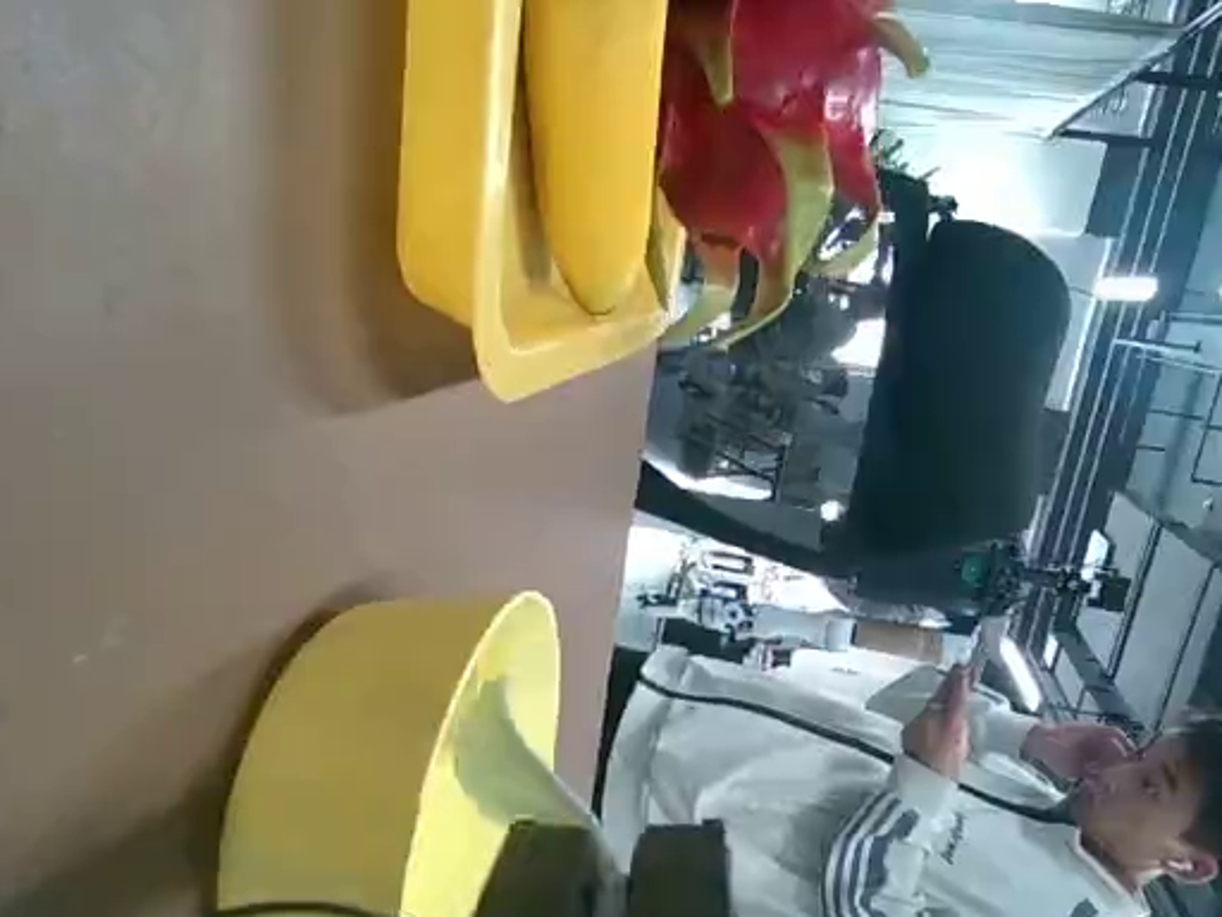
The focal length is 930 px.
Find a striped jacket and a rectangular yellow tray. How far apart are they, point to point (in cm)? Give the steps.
Striped jacket: pixel (884, 870), depth: about 116.5 cm
Rectangular yellow tray: pixel (473, 256), depth: about 20.1 cm
Offset in the image plane: about 53.9 cm
Depth offset = 116.5 - 20.1 = 96.4 cm
Distance = sqrt(offset in the image plane^2 + depth offset^2) = sqrt(53.9^2 + 96.4^2) = 110.4 cm
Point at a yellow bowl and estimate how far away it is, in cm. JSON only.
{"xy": [352, 810], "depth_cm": 18.0}
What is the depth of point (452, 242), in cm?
20.8
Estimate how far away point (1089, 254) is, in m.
5.92
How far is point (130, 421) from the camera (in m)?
0.15
